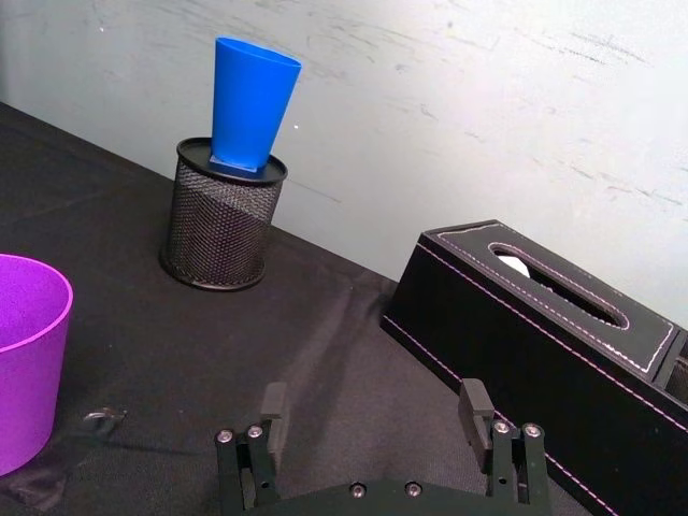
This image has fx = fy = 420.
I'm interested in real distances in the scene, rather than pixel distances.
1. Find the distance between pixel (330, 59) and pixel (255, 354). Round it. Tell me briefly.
Somewhere around 0.50 metres.
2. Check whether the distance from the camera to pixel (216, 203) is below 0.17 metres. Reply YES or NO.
NO
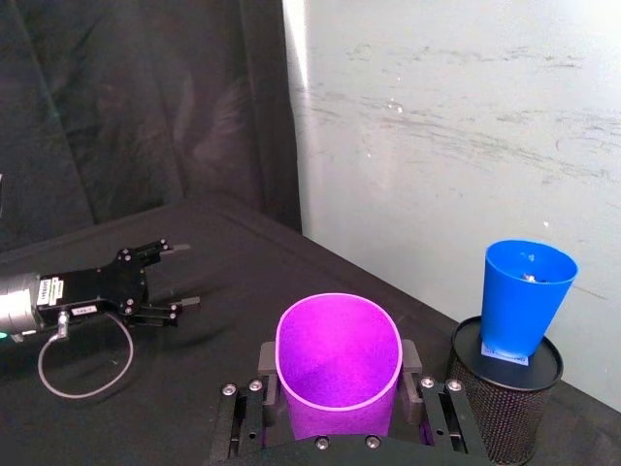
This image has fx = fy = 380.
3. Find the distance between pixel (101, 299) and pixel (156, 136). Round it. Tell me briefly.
Somewhere around 0.52 metres.
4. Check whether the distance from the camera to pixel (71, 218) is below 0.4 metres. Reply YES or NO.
NO
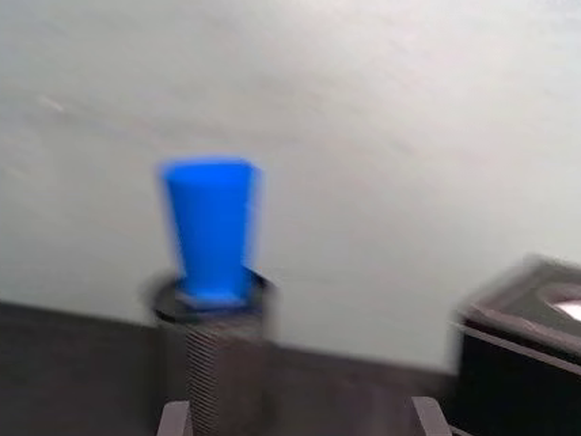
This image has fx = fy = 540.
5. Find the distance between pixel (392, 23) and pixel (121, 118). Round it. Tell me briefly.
Somewhere around 0.39 metres.
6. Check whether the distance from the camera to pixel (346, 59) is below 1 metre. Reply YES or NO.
YES
